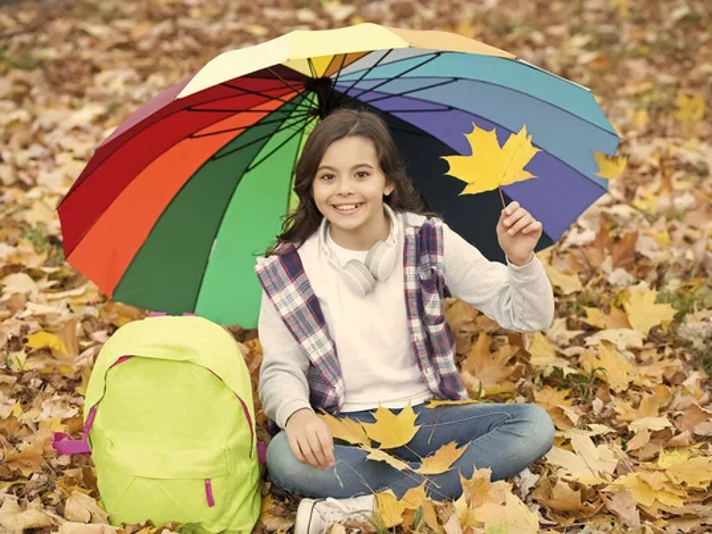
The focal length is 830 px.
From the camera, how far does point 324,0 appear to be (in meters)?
7.41

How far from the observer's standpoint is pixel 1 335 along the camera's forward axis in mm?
3075

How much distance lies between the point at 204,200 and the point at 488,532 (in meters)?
1.51

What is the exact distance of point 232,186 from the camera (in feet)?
9.67

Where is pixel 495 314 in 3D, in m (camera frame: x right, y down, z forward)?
(0.42, 0.14, 2.47)

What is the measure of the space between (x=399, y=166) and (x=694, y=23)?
5.41 meters

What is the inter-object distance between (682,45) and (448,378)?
16.5ft

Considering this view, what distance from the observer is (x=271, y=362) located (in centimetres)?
246

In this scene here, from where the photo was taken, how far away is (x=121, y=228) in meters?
2.76

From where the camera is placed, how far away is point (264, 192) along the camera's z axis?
3.01 meters

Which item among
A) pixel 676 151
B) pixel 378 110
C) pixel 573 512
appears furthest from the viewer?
pixel 676 151

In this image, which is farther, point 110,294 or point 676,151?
point 676,151

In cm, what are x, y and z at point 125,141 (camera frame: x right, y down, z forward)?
(-71, -39, 253)

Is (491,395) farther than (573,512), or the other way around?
(491,395)

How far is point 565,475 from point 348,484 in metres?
0.63

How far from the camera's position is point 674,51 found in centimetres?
639

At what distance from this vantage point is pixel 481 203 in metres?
2.85

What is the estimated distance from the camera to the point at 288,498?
2.44 m

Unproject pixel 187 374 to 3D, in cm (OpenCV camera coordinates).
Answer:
(-44, 28, 218)

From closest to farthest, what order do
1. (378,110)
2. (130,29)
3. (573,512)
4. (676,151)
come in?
1. (573,512)
2. (378,110)
3. (676,151)
4. (130,29)

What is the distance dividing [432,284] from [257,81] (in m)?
0.85

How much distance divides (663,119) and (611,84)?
693 mm
